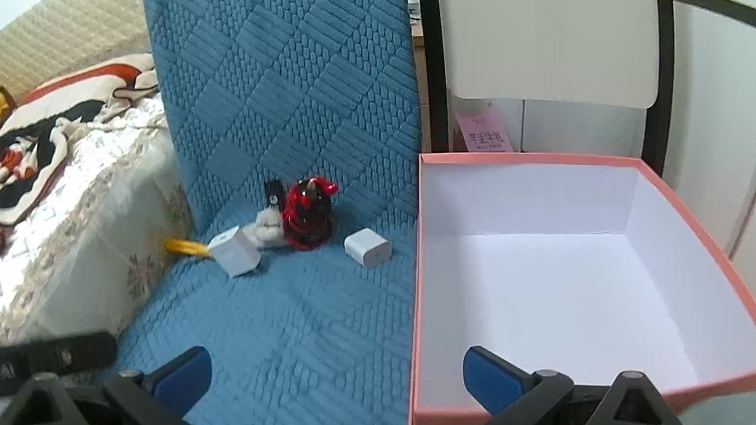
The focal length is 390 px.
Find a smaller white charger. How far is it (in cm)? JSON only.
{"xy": [367, 248], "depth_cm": 47.1}
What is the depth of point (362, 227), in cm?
54.4
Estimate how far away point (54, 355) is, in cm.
12.9
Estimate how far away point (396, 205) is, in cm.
51.4
